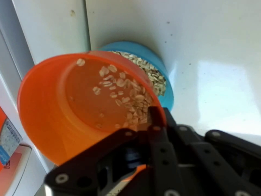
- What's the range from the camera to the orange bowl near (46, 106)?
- 6.9 inches
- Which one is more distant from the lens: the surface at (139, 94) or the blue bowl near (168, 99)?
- the blue bowl near (168, 99)
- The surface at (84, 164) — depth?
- 3.6 inches
